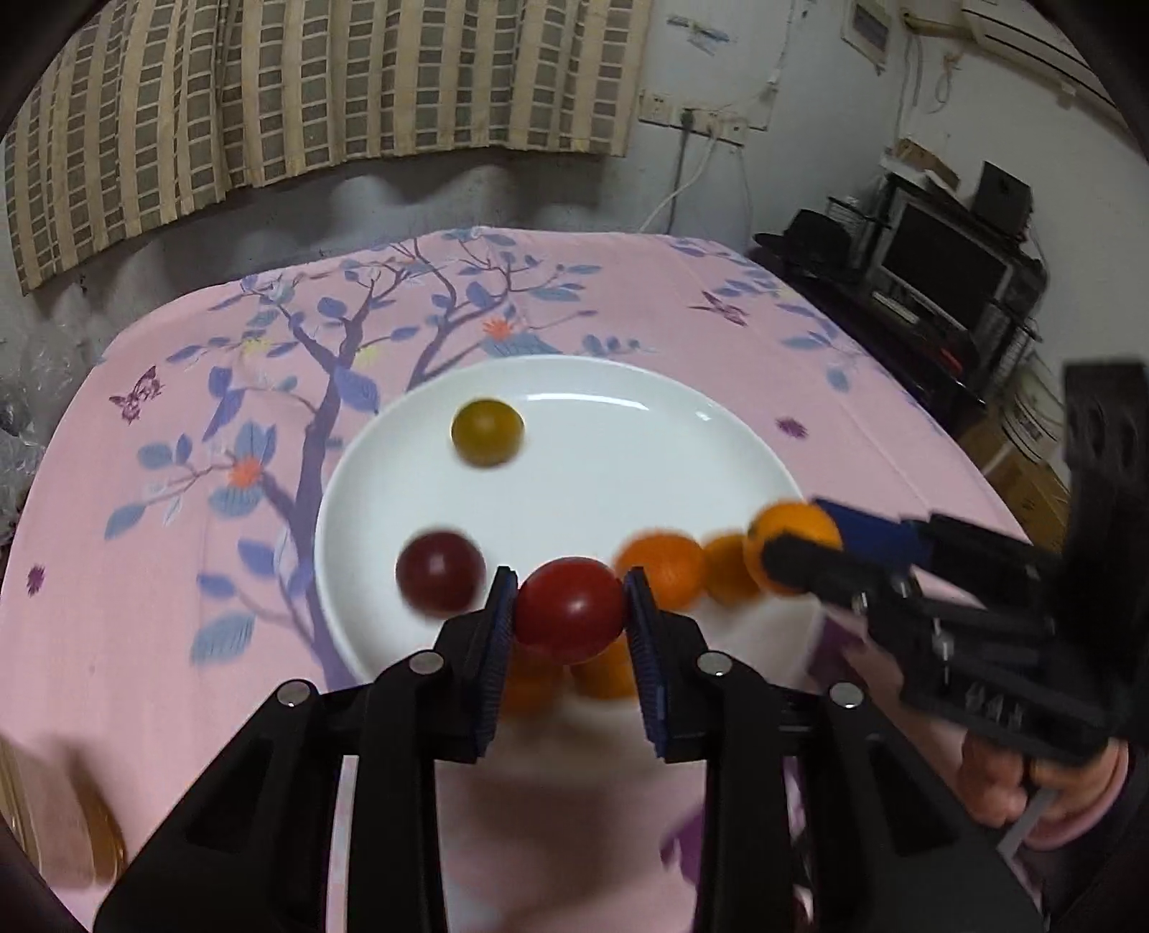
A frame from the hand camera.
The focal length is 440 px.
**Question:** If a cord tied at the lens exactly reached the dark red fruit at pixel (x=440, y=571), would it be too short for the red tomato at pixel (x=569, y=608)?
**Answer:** No

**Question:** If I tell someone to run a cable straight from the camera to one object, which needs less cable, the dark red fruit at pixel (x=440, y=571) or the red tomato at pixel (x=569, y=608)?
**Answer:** The red tomato

